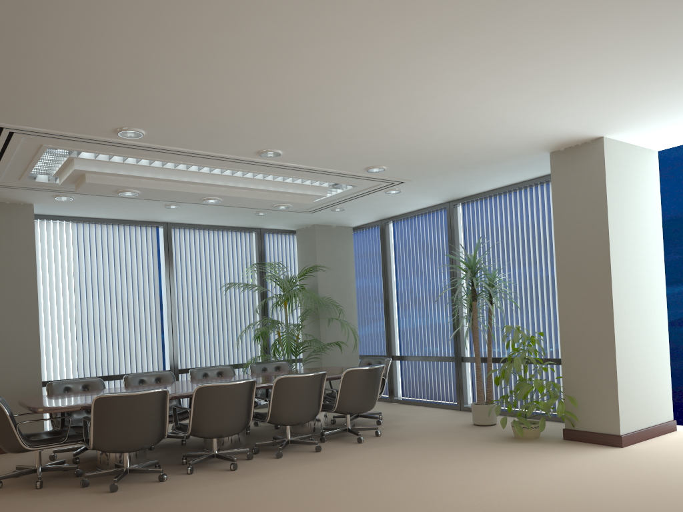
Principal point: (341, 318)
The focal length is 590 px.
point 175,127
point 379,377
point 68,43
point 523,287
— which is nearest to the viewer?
point 68,43

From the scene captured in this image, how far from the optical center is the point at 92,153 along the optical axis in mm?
5403

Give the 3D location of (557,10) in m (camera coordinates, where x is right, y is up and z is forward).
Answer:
(1.22, 1.74, 3.31)

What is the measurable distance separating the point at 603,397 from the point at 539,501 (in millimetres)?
2088

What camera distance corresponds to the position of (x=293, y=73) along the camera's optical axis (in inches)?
156

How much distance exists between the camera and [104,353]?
8.51 m

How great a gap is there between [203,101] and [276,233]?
5.90 meters

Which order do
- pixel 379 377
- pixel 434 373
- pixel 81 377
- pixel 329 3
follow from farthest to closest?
pixel 434 373
pixel 81 377
pixel 379 377
pixel 329 3

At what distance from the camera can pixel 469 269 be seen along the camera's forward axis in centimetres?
718

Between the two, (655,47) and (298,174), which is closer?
(655,47)

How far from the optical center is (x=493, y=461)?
5.45 metres

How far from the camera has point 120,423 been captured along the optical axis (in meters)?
5.05

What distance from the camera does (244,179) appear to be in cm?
664

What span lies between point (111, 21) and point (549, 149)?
4.48 metres

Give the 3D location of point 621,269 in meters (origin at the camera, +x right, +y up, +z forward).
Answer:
(2.78, 0.49, 5.85)

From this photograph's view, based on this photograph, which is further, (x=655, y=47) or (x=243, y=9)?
(x=655, y=47)

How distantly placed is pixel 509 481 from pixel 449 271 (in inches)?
179

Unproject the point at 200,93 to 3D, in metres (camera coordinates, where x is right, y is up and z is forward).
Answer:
(-1.01, 1.61, 4.21)

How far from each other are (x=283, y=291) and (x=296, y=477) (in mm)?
4448

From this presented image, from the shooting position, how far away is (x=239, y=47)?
11.7 feet

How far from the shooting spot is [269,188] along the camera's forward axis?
6.82 metres

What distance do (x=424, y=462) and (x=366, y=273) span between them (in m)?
5.31

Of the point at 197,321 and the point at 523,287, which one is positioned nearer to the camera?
the point at 523,287
